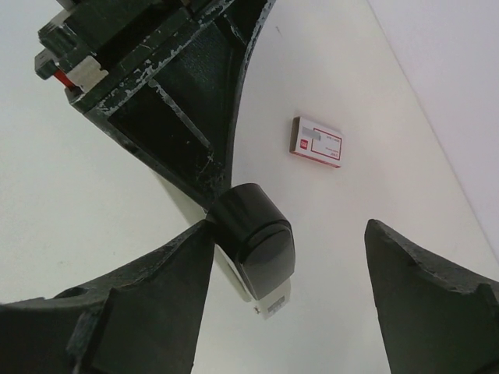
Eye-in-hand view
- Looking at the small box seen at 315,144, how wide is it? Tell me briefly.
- Around 4.1 centimetres, I'd say.
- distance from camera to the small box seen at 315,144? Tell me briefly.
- Looks like 36.6 centimetres.
